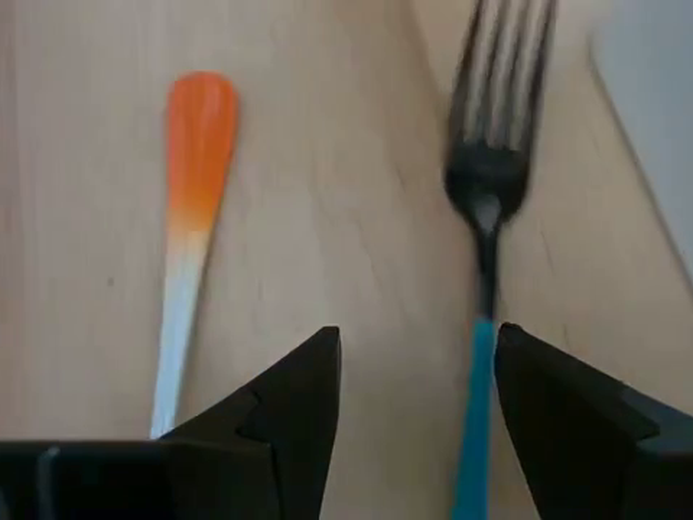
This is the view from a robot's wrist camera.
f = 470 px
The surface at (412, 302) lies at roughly 128 mm from the camera.
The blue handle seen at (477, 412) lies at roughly 118 mm from the camera.
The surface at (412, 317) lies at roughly 127 mm from the camera.
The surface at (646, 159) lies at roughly 136 mm from the camera.
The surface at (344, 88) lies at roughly 148 mm from the camera.
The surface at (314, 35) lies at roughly 154 mm from the camera.
